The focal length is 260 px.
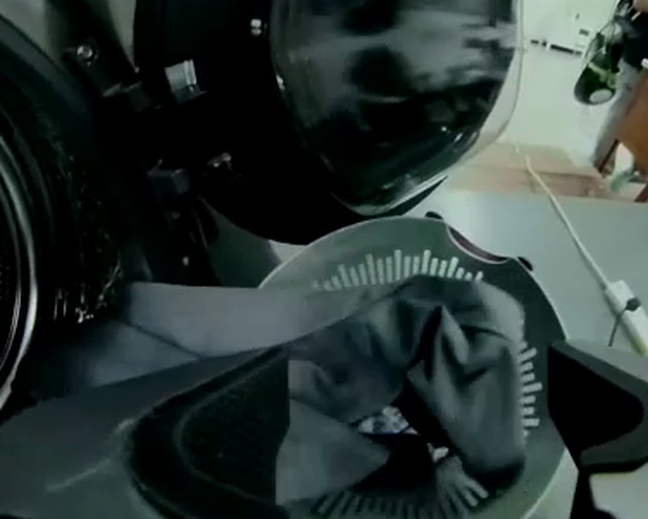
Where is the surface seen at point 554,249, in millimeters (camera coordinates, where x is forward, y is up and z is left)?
(498, 9, -582)

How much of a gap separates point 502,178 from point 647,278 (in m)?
0.63

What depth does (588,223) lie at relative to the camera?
499 millimetres

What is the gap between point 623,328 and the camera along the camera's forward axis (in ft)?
1.10

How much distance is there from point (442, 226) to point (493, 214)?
46.4 centimetres

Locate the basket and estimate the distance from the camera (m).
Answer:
[364, 275], 0.382 m

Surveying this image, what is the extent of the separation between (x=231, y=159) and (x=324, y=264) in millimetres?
178

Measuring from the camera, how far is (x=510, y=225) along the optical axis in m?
0.57

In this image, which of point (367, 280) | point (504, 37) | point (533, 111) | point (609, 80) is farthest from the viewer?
point (533, 111)

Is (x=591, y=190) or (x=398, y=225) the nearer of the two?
(x=398, y=225)

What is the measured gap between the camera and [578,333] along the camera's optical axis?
0.38 metres

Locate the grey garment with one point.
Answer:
(455, 369)

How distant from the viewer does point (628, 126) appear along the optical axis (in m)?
0.48

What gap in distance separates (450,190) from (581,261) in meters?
0.43

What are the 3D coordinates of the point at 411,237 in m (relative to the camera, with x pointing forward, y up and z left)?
(0.316, 0.027, -0.108)

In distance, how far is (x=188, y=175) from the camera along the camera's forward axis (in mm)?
197

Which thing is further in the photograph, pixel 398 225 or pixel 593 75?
pixel 593 75

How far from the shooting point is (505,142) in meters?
1.11

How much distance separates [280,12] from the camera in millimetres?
114
